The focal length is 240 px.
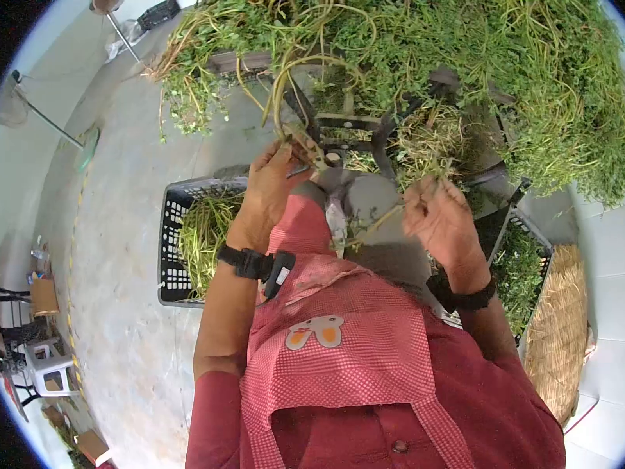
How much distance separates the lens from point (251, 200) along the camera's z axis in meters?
0.303

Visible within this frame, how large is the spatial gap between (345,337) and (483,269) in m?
0.197

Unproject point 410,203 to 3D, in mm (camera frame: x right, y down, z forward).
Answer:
(111, -36, 257)

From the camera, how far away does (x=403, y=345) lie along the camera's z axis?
20.8 cm

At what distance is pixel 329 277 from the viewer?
0.368 metres

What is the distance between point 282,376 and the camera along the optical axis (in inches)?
7.28

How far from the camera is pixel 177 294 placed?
0.791 meters

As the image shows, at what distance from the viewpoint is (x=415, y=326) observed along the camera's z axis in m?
0.226

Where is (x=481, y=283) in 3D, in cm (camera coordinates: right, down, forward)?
(21.9, 6.3, 25.1)

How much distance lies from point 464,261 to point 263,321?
1.013ft

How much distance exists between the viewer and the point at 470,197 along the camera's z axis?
100.5 cm

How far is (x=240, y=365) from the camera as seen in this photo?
26.2cm

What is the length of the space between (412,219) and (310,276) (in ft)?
0.643

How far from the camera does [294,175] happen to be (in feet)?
1.193

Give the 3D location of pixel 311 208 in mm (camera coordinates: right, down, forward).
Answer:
(-2, -56, 516)
